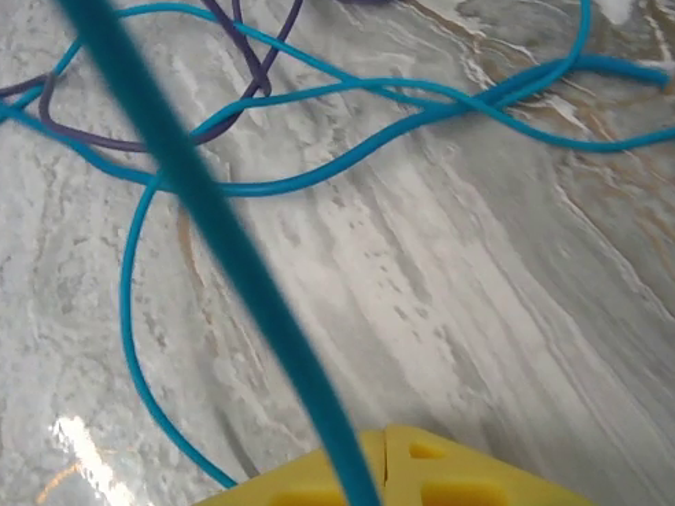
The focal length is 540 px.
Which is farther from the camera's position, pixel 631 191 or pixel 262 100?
pixel 262 100

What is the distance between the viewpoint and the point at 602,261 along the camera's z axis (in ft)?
0.330

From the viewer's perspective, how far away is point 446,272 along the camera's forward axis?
0.347ft

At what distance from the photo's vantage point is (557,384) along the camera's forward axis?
9.5cm

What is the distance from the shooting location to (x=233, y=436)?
0.338 ft

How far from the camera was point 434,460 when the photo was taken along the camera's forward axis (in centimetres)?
7.7

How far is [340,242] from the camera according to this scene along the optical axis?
112 millimetres

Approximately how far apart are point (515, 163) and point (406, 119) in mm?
25

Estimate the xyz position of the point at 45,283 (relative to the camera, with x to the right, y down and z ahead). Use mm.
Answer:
(-64, 7, 122)

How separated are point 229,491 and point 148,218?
7.0 centimetres

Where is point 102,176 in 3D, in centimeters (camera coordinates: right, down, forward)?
(-5.5, -1.8, 12.9)

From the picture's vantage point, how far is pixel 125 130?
132mm

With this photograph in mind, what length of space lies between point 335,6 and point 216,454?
107mm

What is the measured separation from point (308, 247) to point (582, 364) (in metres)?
0.058

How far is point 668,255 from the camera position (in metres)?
0.098

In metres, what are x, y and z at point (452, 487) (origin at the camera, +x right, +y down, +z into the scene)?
(0.015, 0.031, 0.070)

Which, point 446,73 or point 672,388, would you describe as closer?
point 672,388

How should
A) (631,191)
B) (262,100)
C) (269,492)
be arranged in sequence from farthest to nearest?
1. (262,100)
2. (631,191)
3. (269,492)

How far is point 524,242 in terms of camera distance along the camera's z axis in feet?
0.344

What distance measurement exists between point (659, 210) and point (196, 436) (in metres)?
0.101

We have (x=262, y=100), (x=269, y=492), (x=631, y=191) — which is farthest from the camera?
(x=262, y=100)
